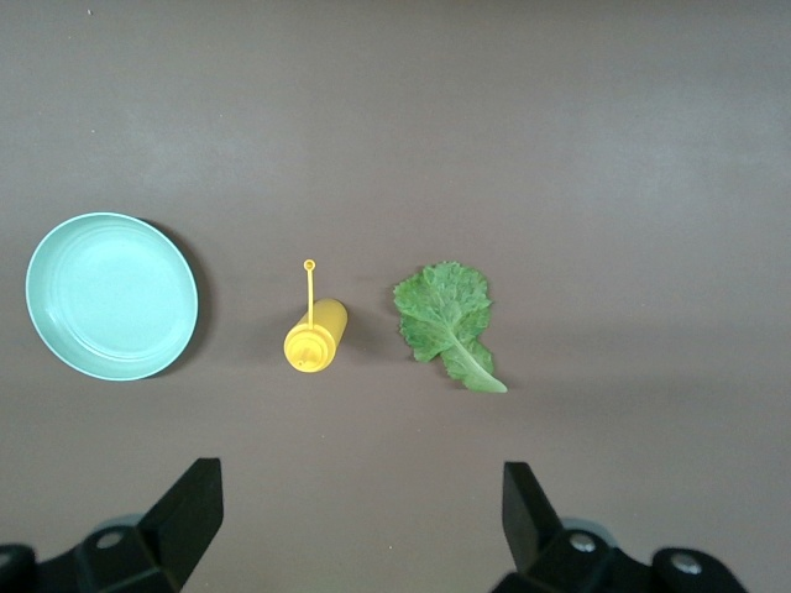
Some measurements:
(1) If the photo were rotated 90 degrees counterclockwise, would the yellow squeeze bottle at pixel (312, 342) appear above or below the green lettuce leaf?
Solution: below
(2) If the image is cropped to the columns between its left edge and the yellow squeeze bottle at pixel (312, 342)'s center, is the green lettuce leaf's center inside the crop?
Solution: no
